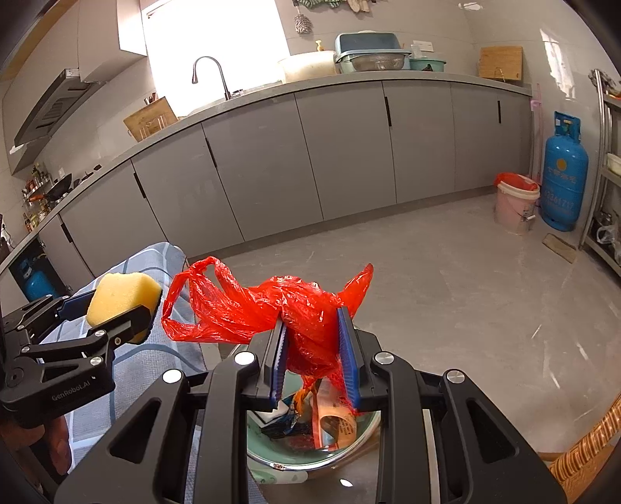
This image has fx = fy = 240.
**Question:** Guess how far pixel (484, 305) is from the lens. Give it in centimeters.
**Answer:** In camera coordinates, pixel (484, 305) has a depth of 68.2 centimeters.

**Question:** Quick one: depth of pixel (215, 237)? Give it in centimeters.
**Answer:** The depth of pixel (215, 237) is 118.8 centimeters.

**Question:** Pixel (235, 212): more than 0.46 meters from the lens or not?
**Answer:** Yes.

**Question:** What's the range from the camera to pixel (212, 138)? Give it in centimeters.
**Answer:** The distance between the lens and pixel (212, 138) is 90.7 centimeters.

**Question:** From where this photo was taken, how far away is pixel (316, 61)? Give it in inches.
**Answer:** Pixel (316, 61) appears at a camera distance of 31.1 inches.

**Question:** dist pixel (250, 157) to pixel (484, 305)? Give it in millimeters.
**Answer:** Taking depth into account, pixel (250, 157) and pixel (484, 305) are 1126 millimeters apart.

